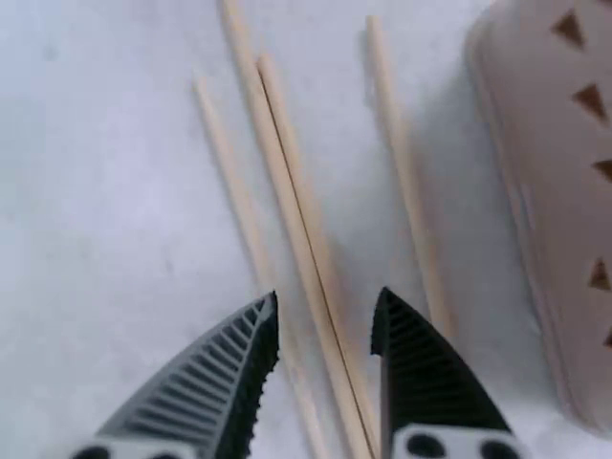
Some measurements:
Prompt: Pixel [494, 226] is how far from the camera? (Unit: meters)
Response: Approximately 0.137 m.

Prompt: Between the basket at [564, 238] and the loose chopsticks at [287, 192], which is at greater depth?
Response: The loose chopsticks, I'd say.

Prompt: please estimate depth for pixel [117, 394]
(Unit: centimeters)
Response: Approximately 15.2 cm.

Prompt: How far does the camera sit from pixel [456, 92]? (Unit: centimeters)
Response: 14.0 cm or so.

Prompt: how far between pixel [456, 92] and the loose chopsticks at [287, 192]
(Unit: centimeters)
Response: Somewhere around 6.4 cm.

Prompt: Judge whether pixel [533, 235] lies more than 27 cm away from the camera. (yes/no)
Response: no

